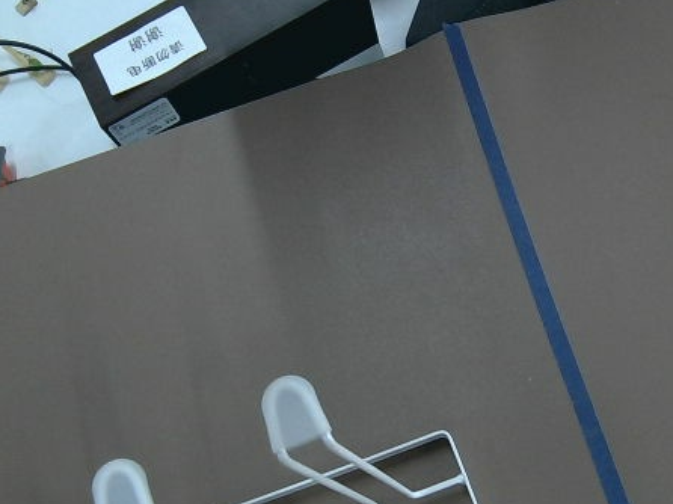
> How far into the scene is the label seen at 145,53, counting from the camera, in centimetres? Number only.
53.3
